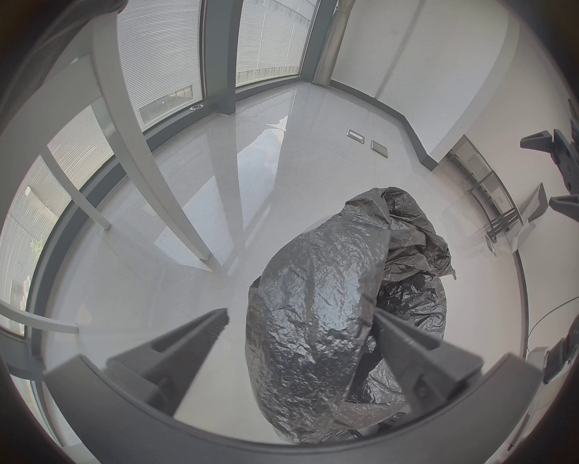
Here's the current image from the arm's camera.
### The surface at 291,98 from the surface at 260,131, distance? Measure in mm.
630 mm

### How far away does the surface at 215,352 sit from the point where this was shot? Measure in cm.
26.0 cm

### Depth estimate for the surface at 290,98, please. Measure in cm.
93.1 cm

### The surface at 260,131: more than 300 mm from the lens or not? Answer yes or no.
Yes

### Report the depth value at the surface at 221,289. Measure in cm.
32.2 cm

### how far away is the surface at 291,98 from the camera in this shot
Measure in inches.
36.7 in

